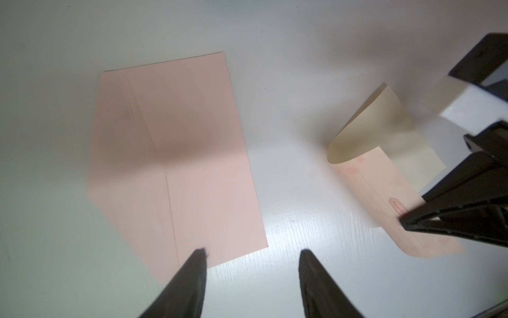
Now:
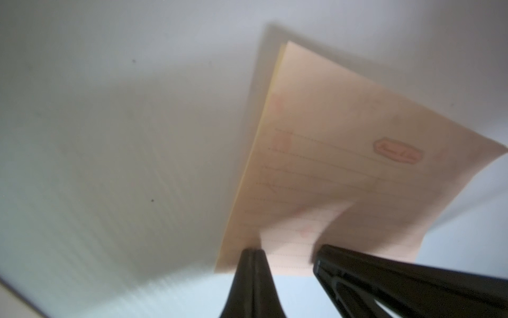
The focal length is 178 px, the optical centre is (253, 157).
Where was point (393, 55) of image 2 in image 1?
[379, 115]
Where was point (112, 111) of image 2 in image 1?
[298, 120]
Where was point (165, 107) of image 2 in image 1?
[311, 121]
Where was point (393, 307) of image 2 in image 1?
moved
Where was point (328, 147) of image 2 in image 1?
[359, 143]
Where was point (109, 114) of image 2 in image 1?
[297, 121]
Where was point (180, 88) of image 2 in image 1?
[316, 116]
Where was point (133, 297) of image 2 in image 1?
[282, 193]
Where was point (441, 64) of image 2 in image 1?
[397, 120]
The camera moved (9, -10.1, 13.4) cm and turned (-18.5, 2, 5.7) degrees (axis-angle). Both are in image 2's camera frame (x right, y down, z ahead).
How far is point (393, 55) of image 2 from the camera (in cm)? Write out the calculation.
Match in image 1: (379, 115)
Lens distortion: small, but non-square pixels can throw off triangulation
Depth ≈ 7.8 cm
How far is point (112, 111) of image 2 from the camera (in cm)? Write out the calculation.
Match in image 1: (298, 120)
Lens distortion: small
Corrected for the turn = (298, 120) rotated by (18.5, -2, -5.7) degrees = (290, 49)
Parallax in x = 290 − 112 = 178 px
Pixels from centre = 290 − 253 = 37 px
Depth = (focal length × move right − pixels from centre × move ahead) / parallax = (178 × 9 − 37 × 13.4) / 178 = (1602 − 495.8) / 178 = 1106.2 / 178 = 6.2 cm
